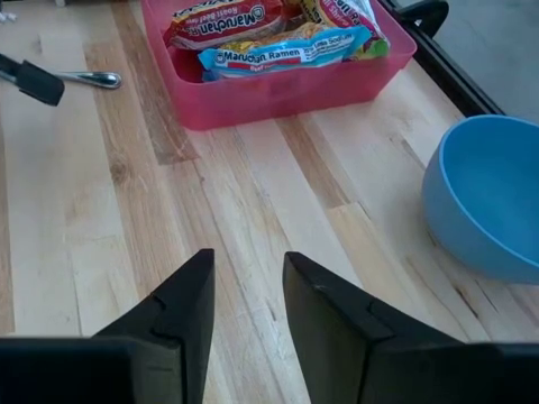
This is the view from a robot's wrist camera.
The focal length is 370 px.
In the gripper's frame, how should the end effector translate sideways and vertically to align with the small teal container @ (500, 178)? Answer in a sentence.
It's 25.6cm to the right and 4.3cm down.
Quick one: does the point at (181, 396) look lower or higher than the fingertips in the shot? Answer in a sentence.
In the shot, the point at (181, 396) appears lower than the fingertips.
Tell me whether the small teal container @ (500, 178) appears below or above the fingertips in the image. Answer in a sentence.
The small teal container @ (500, 178) appears above the fingertips in the image.
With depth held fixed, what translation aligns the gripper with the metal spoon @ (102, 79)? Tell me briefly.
Just 13.2cm to the left and 4.3cm up.
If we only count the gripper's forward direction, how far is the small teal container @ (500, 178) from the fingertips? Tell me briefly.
23.3cm more.
